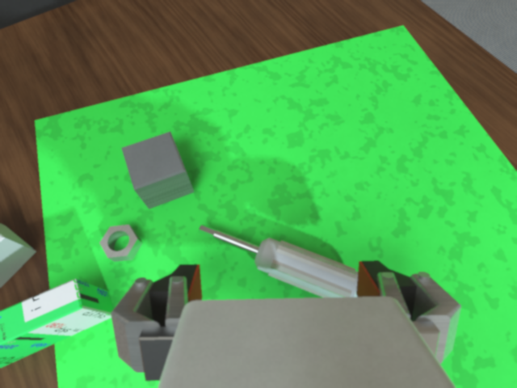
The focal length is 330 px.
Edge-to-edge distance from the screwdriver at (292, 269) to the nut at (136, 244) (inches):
1.4 in
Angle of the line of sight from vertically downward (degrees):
25 degrees
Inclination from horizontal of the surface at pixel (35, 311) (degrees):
0 degrees
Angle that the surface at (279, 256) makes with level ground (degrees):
8 degrees
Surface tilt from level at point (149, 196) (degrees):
90 degrees
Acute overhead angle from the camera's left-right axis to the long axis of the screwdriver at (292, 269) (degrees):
22 degrees
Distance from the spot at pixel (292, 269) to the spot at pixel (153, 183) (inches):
3.6 in
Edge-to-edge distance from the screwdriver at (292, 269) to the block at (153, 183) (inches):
1.1 in
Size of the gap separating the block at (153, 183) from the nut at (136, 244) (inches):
0.6 in
